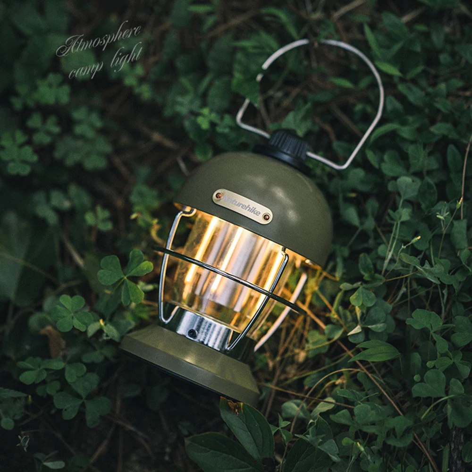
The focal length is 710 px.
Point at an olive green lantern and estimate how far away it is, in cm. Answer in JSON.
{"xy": [240, 257], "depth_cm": 45.0}
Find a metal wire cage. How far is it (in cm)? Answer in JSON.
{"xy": [227, 281], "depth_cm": 45.2}
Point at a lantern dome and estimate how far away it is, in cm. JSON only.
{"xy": [264, 198], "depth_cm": 44.4}
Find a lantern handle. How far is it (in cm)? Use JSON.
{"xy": [329, 43], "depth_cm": 53.1}
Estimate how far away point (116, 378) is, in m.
0.511
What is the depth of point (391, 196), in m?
0.517
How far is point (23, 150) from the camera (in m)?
0.549
